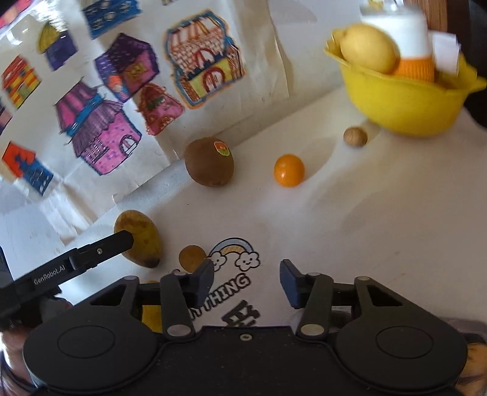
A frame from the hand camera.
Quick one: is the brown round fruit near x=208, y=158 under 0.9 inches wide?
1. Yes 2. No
2.
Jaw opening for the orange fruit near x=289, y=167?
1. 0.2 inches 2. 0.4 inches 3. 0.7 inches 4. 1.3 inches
4.
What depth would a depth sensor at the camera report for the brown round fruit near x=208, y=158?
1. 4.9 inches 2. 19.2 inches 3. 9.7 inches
3.
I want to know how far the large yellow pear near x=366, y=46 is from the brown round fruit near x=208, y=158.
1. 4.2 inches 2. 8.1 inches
2.
